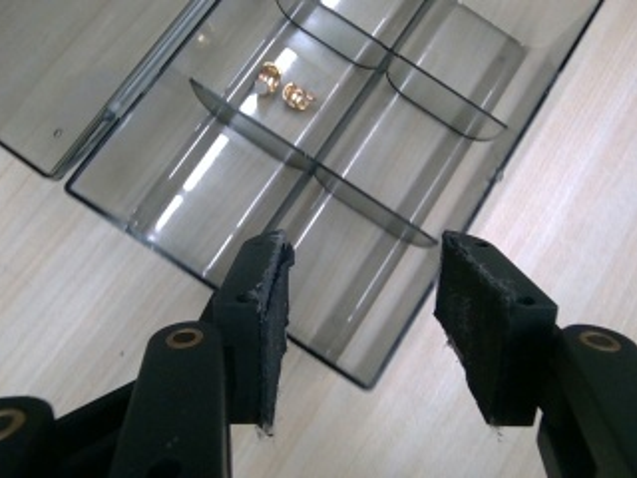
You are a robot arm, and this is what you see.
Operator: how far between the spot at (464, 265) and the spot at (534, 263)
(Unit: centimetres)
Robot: They're about 13 cm apart.
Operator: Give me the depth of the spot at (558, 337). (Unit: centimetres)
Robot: 7 cm from the camera.
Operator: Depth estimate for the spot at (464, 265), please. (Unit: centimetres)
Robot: That's 9 cm.
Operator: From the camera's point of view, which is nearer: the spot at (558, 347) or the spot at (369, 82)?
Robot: Going with the spot at (558, 347).
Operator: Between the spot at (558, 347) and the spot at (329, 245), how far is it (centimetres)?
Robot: Looks like 13 cm.
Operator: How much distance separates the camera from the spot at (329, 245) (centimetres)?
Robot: 19 cm or so.
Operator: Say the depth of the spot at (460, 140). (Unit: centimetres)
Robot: Maybe 21 cm.
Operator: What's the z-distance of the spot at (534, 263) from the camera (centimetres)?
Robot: Depth: 20 cm.
